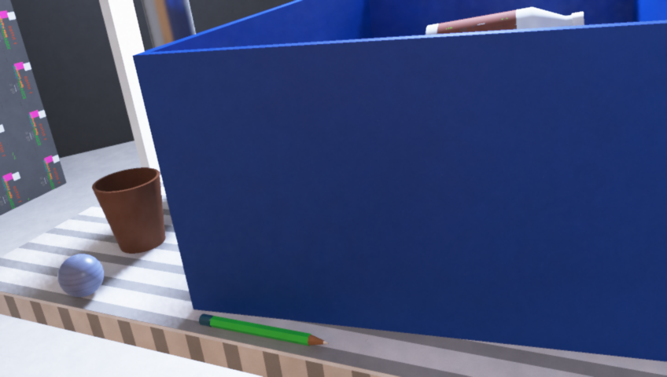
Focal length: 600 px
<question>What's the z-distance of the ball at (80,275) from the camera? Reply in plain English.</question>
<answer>Relative to the camera, the ball at (80,275) sits at a depth of 53.8 centimetres.</answer>
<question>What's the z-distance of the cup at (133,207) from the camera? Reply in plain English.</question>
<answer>Relative to the camera, the cup at (133,207) sits at a depth of 60.5 centimetres.</answer>
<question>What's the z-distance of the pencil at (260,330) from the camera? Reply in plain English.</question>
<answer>Relative to the camera, the pencil at (260,330) sits at a depth of 46.5 centimetres.</answer>
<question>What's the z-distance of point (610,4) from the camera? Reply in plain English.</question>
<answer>Relative to the camera, point (610,4) sits at a depth of 84.4 centimetres.</answer>
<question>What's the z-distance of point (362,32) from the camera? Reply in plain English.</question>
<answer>Relative to the camera, point (362,32) sits at a depth of 92.2 centimetres.</answer>
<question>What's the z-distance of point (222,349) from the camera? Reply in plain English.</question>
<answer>Relative to the camera, point (222,349) sits at a depth of 47.6 centimetres.</answer>
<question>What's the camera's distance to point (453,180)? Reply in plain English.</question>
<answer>The camera sees point (453,180) at a depth of 39.2 centimetres.</answer>
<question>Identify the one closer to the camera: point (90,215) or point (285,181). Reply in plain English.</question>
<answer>For point (90,215) versus point (285,181), closer to the camera is point (285,181).</answer>
